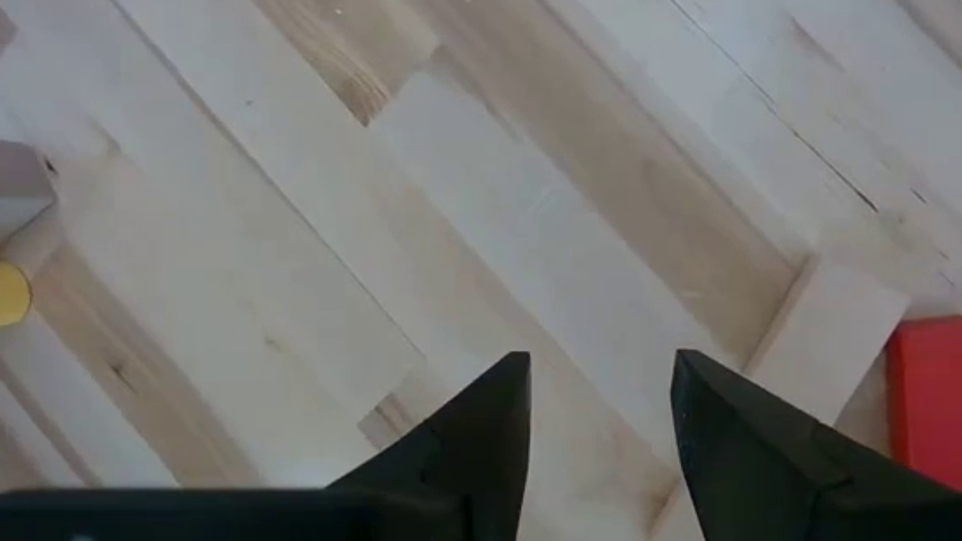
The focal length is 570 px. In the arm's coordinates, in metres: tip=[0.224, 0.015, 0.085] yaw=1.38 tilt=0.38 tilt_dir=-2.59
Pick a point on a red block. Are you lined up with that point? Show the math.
Red block: pixel (938, 352)
Going straight down, the gripper lands at: (649, 314)
Error right in the image ≈ 0.087 m
Error up in the image ≈ -0.007 m
Image right, in the arm's axes = (cos(yaw), sin(yaw)) = (cos(1.38), sin(1.38)) = (0.190, 0.982)
Image up, in the arm's axes = (-sin(yaw), cos(yaw)) = (-0.982, 0.190)
Move = error right × image right + error up × image up = 0.087 × (0.190, 0.982) + (-0.007) × (-0.982, 0.190) = (0.023, 0.084) m
Target = tip + move = (0.224, 0.015) + (0.023, 0.084) = (0.247, 0.099) m
Length of the move = √(0.023² + 0.084²) = 0.087 m
Lined up (within 0.02 m)? 0.087 ≥ 0.02, so no
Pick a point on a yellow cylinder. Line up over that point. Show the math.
Yellow cylinder: pixel (6, 287)
Going straight down, the gripper lands at: (649, 314)
Error right in the image ≈ -0.281 m
Error up in the image ≈ 0.005 m
Image right, in the arm's axes = (cos(yaw), sin(yaw)) = (cos(1.38), sin(1.38)) = (0.190, 0.982)
Image up, in the arm's axes = (-sin(yaw), cos(yaw)) = (-0.982, 0.190)
Move = error right × image right + error up × image up = -0.281 × (0.190, 0.982) + 0.005 × (-0.982, 0.190) = (-0.058, -0.275) m
Target = tip + move = (0.224, 0.015) + (-0.058, -0.275) = (0.166, -0.260) m
Length of the move = √((-0.058)² + (-0.275)²) = 0.281 m
Lined up already (within 0.02 m)? 0.281 ≥ 0.02, so no
